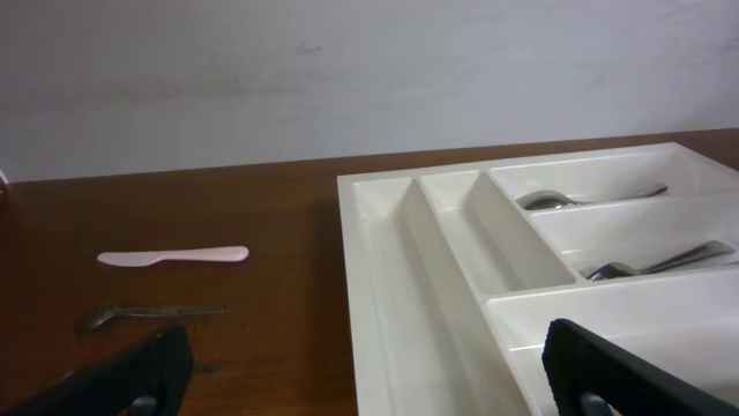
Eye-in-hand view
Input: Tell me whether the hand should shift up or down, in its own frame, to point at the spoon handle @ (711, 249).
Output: down
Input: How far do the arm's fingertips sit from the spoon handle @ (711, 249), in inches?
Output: 17.1 inches
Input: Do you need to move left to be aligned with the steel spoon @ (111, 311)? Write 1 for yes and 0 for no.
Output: 1
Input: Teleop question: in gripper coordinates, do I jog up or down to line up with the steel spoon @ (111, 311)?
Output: down
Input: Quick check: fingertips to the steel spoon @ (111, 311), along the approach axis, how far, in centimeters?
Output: 19.4 centimeters
